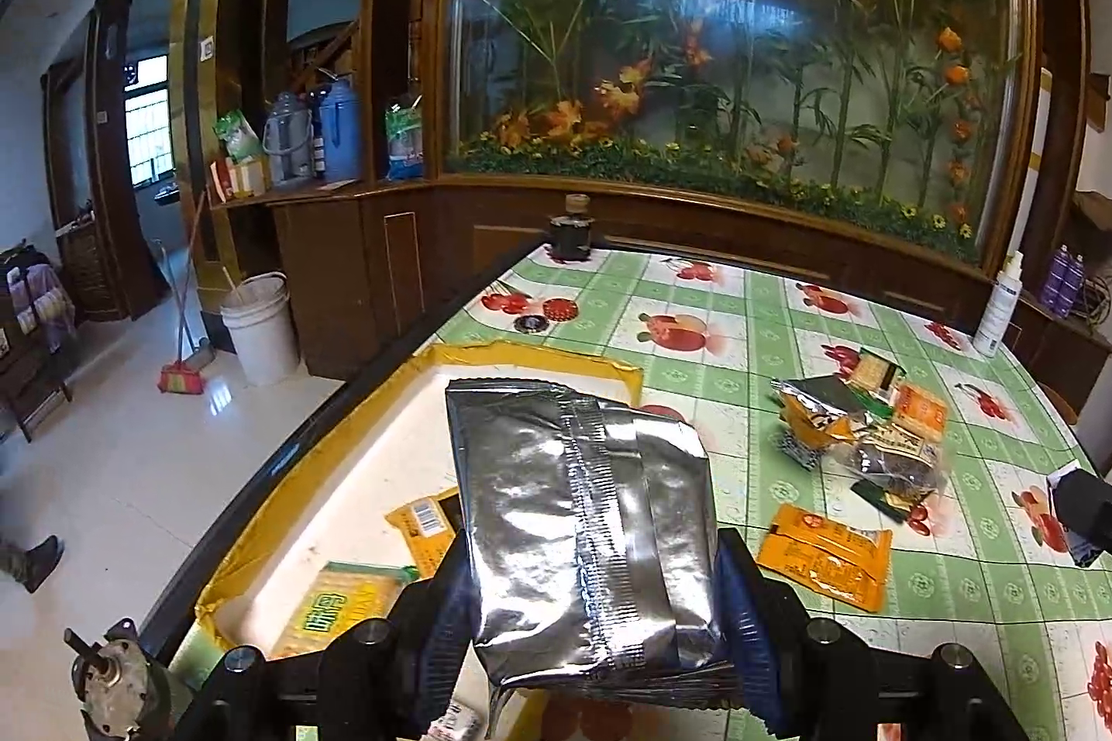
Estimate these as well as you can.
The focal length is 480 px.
- The silver wrapper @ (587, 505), the white bucket @ (256, 309): which is bigger in real life?
= white bucket
- Give the horizontal direction the orange snack packet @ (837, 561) has to move in to be centred in the image.
= left
- Where is the white bucket @ (256, 309) vertically in the frame compared to the orange snack packet, up or down?
= up
- Going by the photo, to move the silver wrapper to where the white bottle is, would you go right or left?
= right
